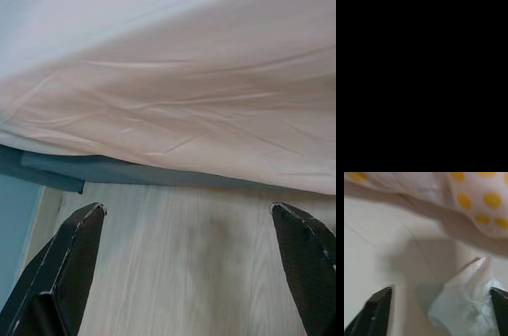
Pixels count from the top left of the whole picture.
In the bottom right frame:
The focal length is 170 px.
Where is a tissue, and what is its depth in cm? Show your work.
Pixel: (467, 301)
Edges: (451, 335), (493, 274)
Apparent size = √((493 - 451)² + (335 - 274)²) = 74 px
Real size ≈ 4.7 cm
Depth = focal length × real size / apparent size = 170 × 4.7 / 74 = 10.8 cm
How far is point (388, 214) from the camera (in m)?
0.136
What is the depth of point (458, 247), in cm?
12.5
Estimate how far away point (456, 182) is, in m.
0.093
